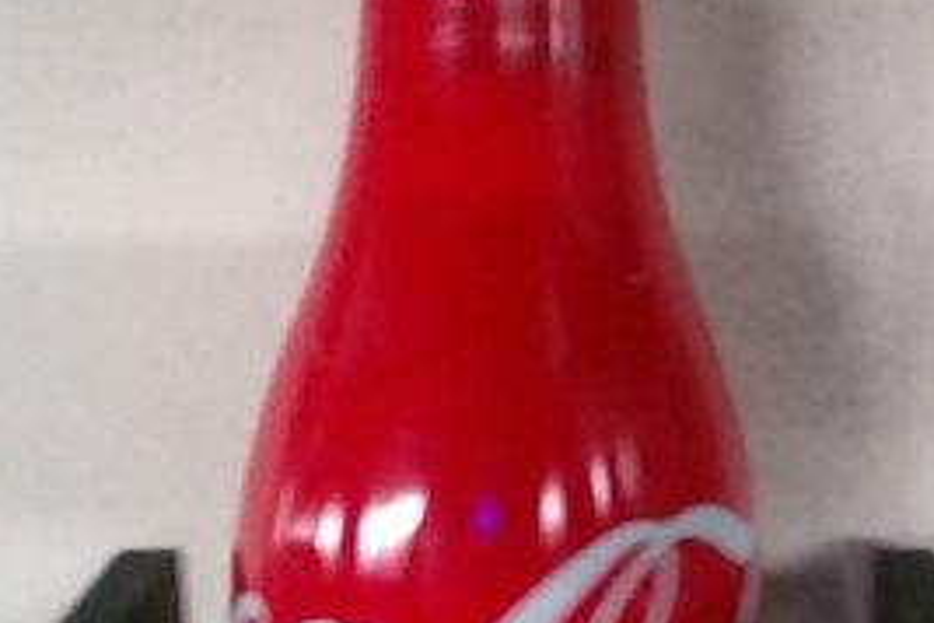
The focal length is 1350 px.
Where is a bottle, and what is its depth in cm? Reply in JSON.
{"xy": [491, 561], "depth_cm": 11.7}
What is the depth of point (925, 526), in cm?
16.5
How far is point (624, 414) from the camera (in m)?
0.12
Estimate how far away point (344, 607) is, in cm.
12.0
